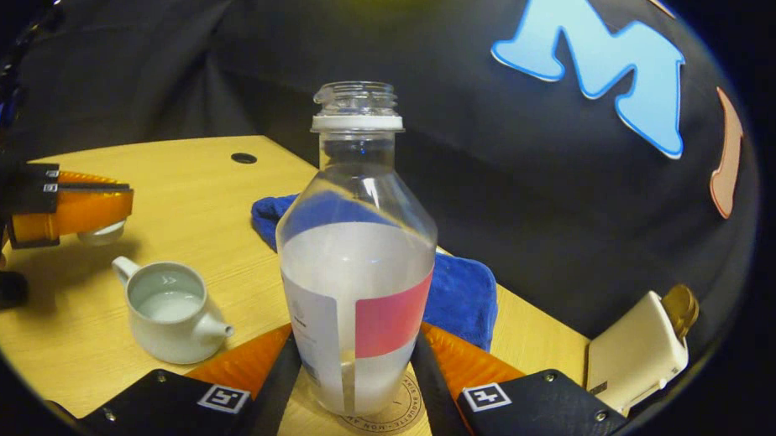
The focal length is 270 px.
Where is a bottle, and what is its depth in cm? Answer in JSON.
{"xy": [357, 230], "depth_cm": 7.5}
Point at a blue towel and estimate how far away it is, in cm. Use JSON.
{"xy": [462, 299], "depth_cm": 24.0}
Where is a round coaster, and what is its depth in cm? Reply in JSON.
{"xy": [406, 412], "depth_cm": 13.3}
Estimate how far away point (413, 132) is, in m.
0.400
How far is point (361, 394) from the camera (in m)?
0.101
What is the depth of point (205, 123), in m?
0.654
